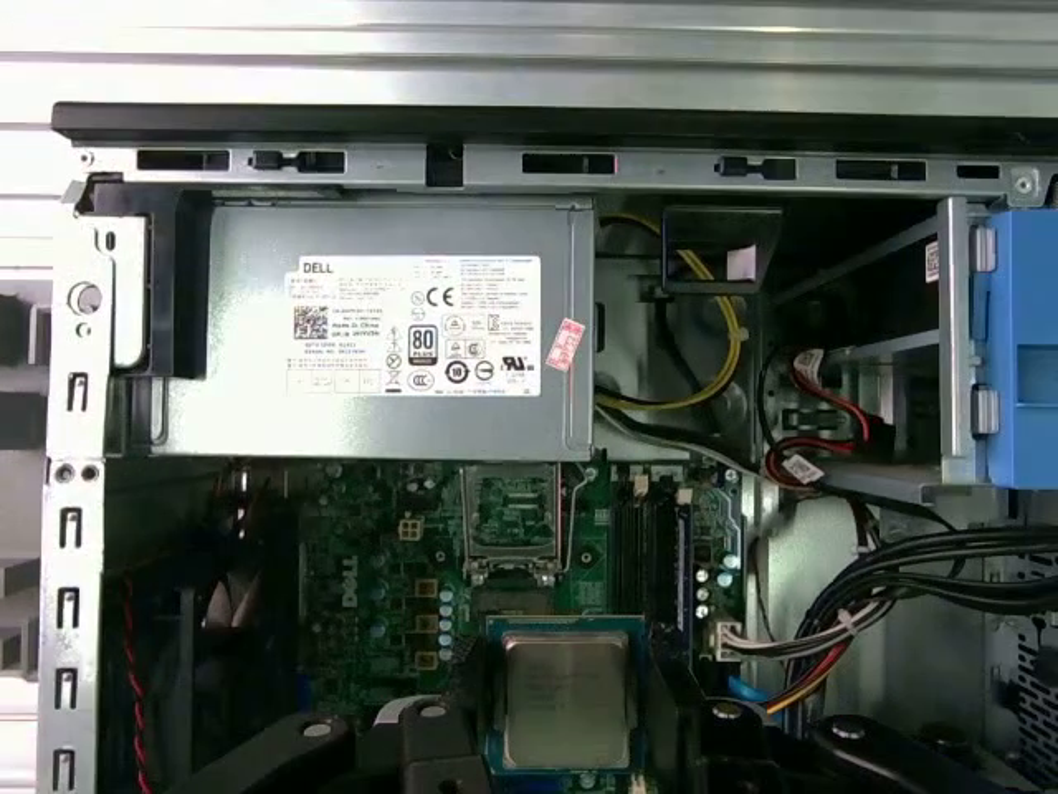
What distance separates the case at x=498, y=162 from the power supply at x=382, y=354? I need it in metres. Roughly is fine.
0.07
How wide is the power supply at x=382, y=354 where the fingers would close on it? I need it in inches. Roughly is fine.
4
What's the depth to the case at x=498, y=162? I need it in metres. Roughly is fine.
0.19
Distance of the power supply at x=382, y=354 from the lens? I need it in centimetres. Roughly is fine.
20
